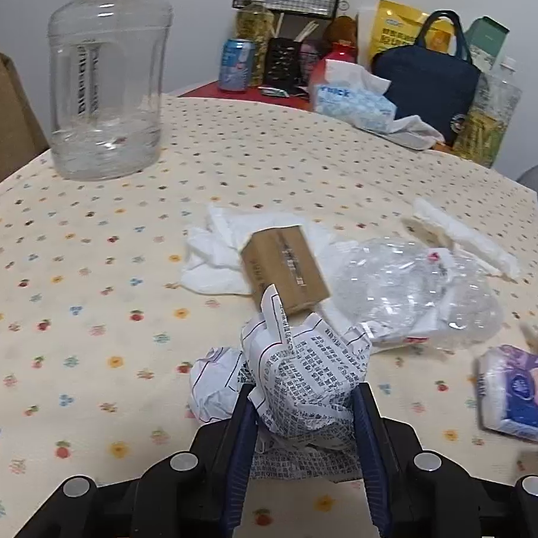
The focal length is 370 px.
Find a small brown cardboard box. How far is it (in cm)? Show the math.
Pixel: (275, 255)
Opposite edges: (270, 228), (296, 311)
Size in the image = √((296 − 270)² + (311 − 228)²) = 87 px
Real size ≈ 4.8 cm
Depth = focal length × real size ÷ size in the image = 370 × 4.8 ÷ 87 = 20.4 cm
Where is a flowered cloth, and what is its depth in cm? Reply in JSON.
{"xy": [28, 352], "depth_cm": 15.2}
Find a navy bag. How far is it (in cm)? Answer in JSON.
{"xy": [433, 87], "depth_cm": 58.9}
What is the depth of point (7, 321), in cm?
16.0
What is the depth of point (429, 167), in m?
0.497
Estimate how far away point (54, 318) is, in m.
0.172
